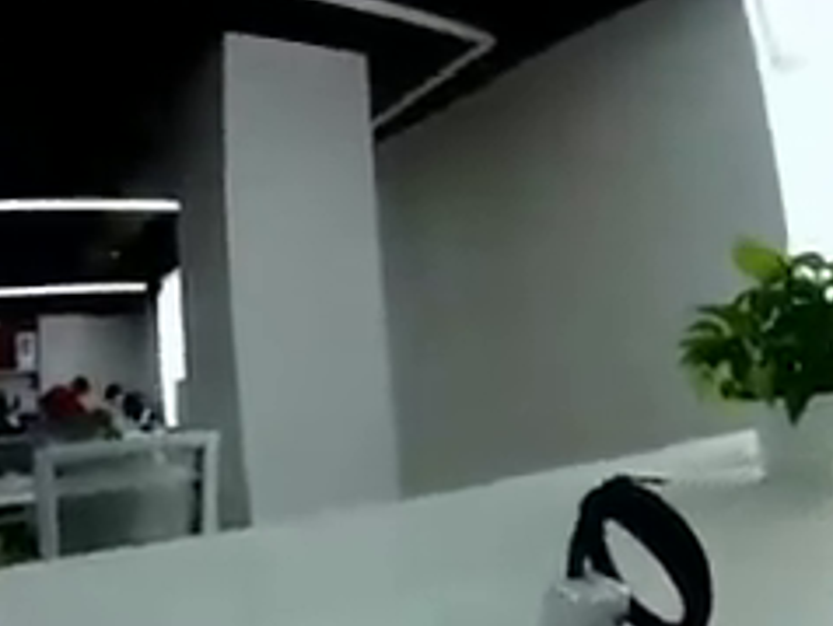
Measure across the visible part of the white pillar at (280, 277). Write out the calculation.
True span: about 87.9 cm
Opposite edges: (183, 285), (382, 269)
Span in the image = sqrt((382 - 183)^2 + (285 - 269)^2) = 200 px
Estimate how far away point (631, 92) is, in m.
2.79
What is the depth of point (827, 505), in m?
0.82
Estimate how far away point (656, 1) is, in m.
2.66
